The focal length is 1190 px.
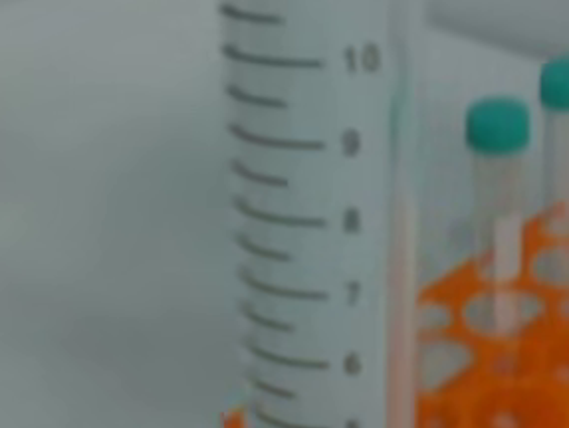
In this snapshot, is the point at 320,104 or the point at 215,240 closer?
the point at 320,104

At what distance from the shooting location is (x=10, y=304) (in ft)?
1.731

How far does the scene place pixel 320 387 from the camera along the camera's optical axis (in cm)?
10.2

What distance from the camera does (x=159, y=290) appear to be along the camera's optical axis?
0.526m

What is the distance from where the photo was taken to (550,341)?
15.66 inches

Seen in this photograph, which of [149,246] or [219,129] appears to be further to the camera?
[219,129]

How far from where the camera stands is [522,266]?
418 millimetres

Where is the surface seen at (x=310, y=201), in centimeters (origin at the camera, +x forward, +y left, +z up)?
(9.7, -0.2, 0.1)

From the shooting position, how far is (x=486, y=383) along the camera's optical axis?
0.376 m

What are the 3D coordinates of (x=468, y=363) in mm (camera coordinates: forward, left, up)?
(387, -60, -49)

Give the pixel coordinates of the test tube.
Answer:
(320, 207)

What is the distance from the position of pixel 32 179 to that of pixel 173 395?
0.195m

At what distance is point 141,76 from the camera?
0.706m

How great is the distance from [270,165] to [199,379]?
38.3cm

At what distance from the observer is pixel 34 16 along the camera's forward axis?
0.793m

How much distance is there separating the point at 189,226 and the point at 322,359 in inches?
18.41

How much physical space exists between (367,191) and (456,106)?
21.72 inches
